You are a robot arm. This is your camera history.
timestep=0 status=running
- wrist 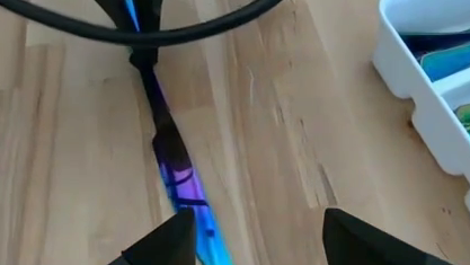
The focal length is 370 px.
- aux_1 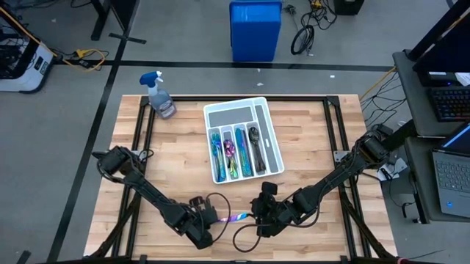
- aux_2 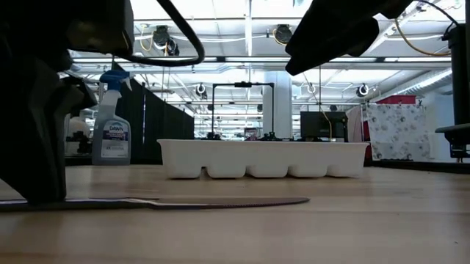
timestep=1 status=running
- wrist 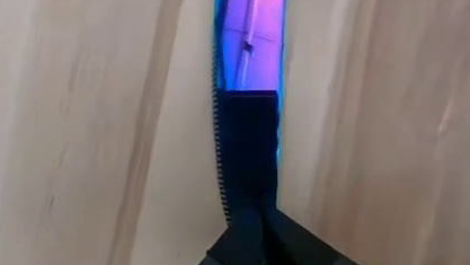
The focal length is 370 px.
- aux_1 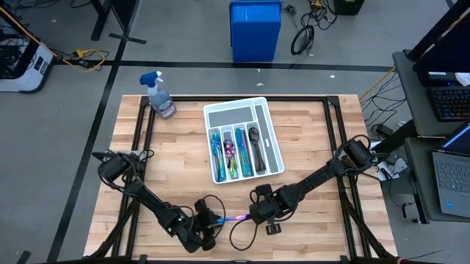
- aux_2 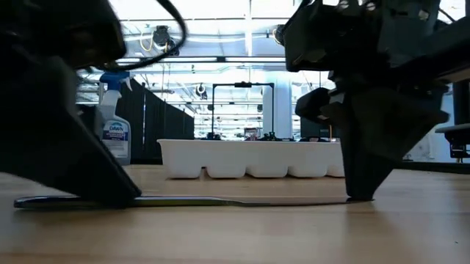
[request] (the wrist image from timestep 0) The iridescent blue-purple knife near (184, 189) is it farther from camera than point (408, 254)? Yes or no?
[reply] Yes.
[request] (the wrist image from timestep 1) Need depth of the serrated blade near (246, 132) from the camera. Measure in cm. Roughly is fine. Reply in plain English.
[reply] 10 centimetres or so.
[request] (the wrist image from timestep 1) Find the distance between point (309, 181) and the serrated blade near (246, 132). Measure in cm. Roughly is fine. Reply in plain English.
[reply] 2 centimetres or so.
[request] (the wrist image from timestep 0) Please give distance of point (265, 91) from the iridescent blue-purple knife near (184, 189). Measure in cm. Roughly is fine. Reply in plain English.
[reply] approx 9 centimetres
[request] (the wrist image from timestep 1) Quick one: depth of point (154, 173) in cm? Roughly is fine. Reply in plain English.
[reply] Estimated at 11 centimetres.
